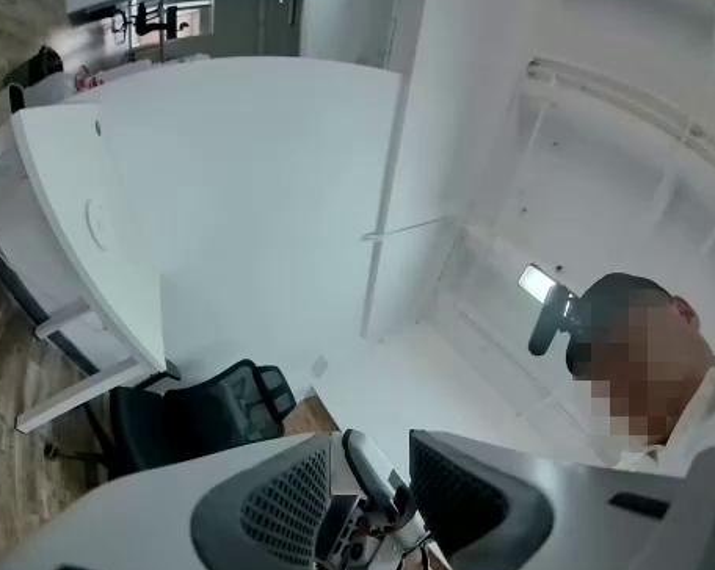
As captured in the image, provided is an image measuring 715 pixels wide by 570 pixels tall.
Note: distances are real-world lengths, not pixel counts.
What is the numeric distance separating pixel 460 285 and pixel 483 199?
3.142 feet

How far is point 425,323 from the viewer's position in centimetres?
294.9

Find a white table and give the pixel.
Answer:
[130, 256]

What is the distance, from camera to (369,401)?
2.18m

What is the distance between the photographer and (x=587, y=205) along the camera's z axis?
4.638 ft

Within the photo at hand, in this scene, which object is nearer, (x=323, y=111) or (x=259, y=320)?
(x=323, y=111)

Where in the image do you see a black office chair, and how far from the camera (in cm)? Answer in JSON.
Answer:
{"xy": [196, 414], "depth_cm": 106.7}

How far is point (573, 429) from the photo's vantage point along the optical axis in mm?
1513

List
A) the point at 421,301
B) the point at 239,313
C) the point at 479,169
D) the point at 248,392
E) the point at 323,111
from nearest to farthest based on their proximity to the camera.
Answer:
the point at 323,111
the point at 248,392
the point at 239,313
the point at 479,169
the point at 421,301

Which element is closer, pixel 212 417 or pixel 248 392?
pixel 212 417

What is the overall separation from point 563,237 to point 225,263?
2.54m

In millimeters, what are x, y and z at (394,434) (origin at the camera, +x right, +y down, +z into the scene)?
(334, 1413, 1954)

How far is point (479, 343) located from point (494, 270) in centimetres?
86.4

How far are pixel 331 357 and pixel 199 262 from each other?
168.8cm

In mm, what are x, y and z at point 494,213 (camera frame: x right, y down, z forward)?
(1296, -713, 2041)

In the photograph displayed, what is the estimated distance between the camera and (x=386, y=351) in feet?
8.53

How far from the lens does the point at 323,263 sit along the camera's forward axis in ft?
5.40

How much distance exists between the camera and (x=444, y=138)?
1476 millimetres

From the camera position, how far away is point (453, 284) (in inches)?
101.26
